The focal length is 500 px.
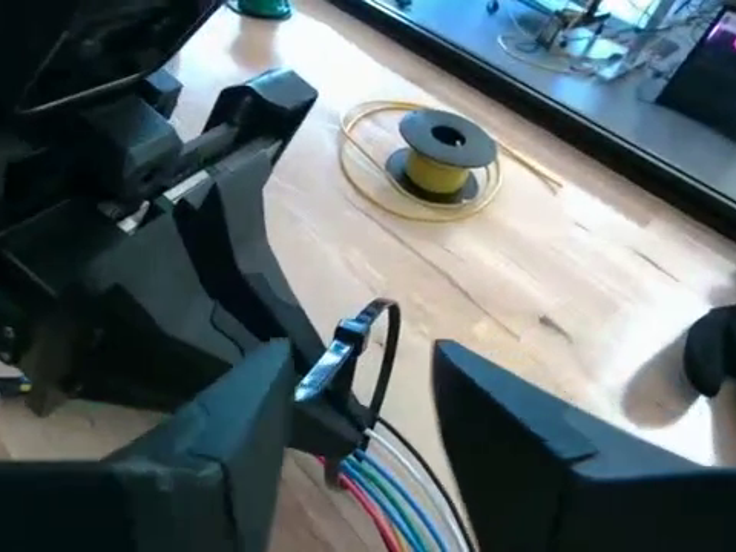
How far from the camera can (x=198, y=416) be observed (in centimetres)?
6.6

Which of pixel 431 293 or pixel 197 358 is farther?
pixel 431 293

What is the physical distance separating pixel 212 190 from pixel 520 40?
3.271 metres

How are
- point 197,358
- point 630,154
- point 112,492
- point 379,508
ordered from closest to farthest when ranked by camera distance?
point 112,492
point 197,358
point 379,508
point 630,154

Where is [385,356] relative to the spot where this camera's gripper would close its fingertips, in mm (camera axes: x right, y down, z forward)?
(8, 17, 116)

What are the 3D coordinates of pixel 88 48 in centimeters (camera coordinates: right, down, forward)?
(-5.8, -4.7, 9.7)

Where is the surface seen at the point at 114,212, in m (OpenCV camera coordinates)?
(-0.058, -0.014, 0.107)

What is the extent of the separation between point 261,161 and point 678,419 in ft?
0.803

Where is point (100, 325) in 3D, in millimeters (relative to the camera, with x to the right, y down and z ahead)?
(-55, 10, 97)

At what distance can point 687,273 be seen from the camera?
13.76 inches

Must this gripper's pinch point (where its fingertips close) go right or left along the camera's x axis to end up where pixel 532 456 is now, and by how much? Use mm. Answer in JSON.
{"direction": "right", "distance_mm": 22}

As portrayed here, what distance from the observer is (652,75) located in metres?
3.006

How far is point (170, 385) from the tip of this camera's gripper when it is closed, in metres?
0.047

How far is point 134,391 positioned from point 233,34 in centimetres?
41.9

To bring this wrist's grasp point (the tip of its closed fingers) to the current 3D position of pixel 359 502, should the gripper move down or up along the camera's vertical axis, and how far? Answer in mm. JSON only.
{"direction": "down", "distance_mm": 68}

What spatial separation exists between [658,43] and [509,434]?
356.9 cm

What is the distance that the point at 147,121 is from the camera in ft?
0.362

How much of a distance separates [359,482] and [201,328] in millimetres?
113

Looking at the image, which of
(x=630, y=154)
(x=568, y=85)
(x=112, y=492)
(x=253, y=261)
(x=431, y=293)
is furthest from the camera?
(x=568, y=85)

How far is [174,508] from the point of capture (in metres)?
0.039

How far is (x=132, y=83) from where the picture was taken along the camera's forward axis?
112mm

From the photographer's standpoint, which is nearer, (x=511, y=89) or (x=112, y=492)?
(x=112, y=492)

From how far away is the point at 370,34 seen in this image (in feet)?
1.678

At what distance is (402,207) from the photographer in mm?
325

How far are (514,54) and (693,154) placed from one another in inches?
41.09

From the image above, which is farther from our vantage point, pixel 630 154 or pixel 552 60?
pixel 552 60

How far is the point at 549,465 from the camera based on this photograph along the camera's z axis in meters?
0.064
